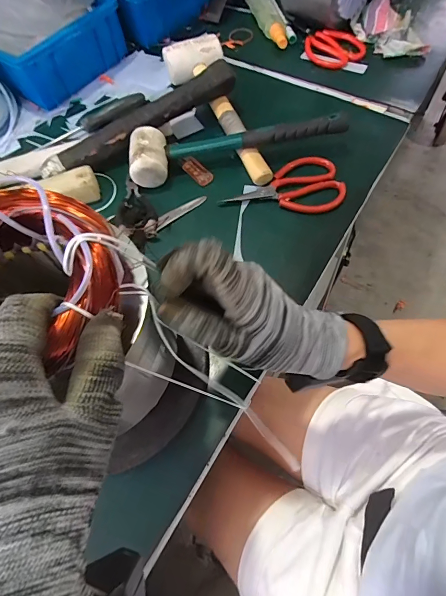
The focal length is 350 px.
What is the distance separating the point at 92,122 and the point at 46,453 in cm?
51.4

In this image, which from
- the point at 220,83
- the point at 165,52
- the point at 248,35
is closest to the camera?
the point at 220,83

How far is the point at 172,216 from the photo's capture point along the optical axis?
45.1 centimetres

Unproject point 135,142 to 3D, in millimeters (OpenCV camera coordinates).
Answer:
(-112, -201, 460)

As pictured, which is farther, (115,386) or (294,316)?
(294,316)

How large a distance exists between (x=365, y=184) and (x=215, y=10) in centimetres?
43.7

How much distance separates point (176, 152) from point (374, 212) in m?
1.044

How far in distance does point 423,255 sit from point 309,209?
3.169 ft

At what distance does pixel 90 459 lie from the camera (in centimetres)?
16.1

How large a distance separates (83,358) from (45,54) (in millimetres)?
535

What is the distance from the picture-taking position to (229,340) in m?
0.239

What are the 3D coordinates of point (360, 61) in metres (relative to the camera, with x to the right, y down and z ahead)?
(0.226, -0.386, 0.558)

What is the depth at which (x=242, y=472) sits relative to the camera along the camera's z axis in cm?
51.4

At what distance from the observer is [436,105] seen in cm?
139.5

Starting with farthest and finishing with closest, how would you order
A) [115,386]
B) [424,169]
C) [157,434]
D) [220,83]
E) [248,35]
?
1. [424,169]
2. [248,35]
3. [220,83]
4. [157,434]
5. [115,386]

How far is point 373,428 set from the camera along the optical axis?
17.76 inches

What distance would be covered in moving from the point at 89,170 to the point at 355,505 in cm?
52.4

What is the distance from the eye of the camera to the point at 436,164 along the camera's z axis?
4.547 feet

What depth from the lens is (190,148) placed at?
0.463 m

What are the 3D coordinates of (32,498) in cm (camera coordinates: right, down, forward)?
(-7.5, 7.9, 14.5)

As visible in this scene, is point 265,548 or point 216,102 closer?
point 265,548

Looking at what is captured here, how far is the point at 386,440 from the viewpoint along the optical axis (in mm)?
435

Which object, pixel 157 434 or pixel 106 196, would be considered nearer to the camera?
pixel 157 434
